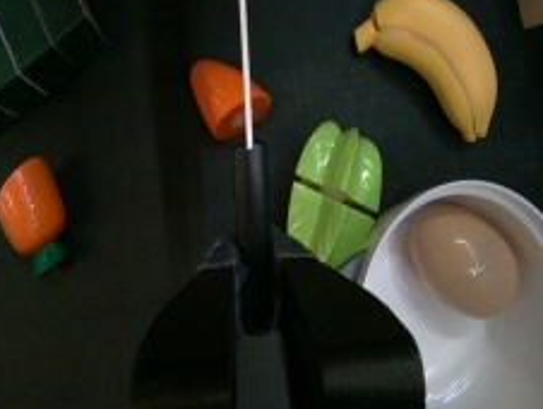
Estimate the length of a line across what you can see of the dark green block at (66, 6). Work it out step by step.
Actual span ~ 2.1 cm
Endpoints: (43, 18), (80, 0)
Apparent span = sqrt((80 - 43)**2 + (18 - 0)**2) = 41 px
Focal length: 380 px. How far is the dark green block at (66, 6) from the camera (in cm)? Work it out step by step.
Depth = focal length * actual span / apparent span = 380 * 2.1 / 41 = 19.5 cm
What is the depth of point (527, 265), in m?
0.201
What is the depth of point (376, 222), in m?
0.220
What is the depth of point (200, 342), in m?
0.077
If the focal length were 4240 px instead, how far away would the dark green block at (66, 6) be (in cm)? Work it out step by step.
Depth = focal length * actual span / apparent span = 4240 * 2.1 / 41 = 217.2 cm
